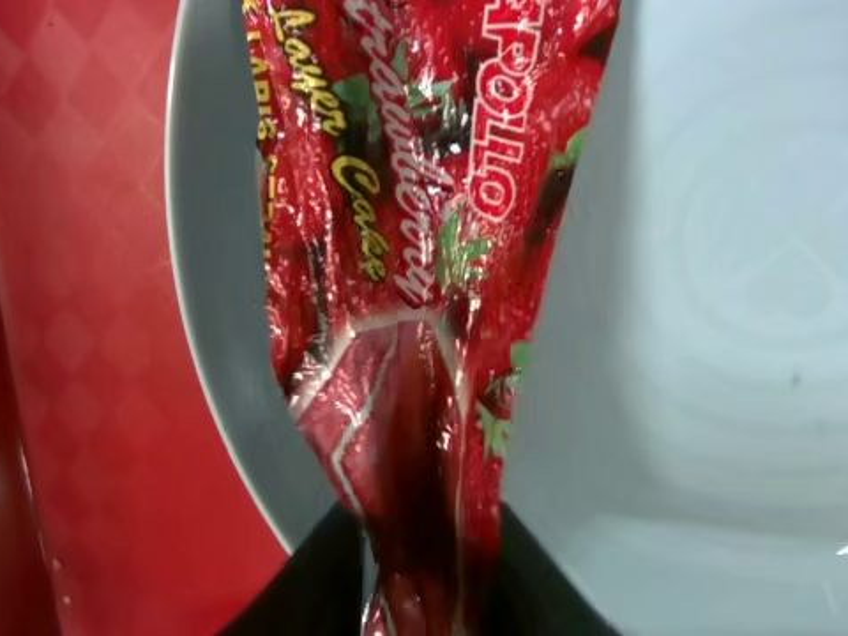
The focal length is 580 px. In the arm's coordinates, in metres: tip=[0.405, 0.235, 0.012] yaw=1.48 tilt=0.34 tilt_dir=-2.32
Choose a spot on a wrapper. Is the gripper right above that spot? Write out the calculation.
Wrapper: at (410, 265)
Going straight down, the gripper lands at: (418, 527)
Offset right in the picture ≈ 0.001 m
Offset up in the picture ≈ 0.044 m
Picture right, in the arm's axes = (cos(yaw), sin(yaw)) = (cos(1.48), sin(1.48)) = (0.091, 0.996)
Picture up, in the arm's axes = (-sin(yaw), cos(yaw)) = (-0.996, 0.091)
Move = offset right × picture right + offset up × picture up = 0.001 × (0.091, 0.996) + 0.044 × (-0.996, 0.091) = (-0.044, 0.005) m
Goal = tip + move = (0.405, 0.235) + (-0.044, 0.005) = (0.361, 0.240) m
Distance to move = √((-0.044)² + 0.005²) = 0.044 m
Lined up (within 0.02 m)? 0.044 ≥ 0.02, so no
